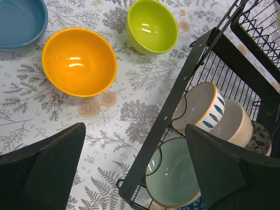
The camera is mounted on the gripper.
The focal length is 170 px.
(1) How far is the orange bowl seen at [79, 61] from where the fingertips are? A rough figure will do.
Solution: approx. 8 inches
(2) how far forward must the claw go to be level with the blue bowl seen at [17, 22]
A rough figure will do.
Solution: approx. 8 inches
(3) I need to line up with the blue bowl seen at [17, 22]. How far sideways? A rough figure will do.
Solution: left by 8 inches
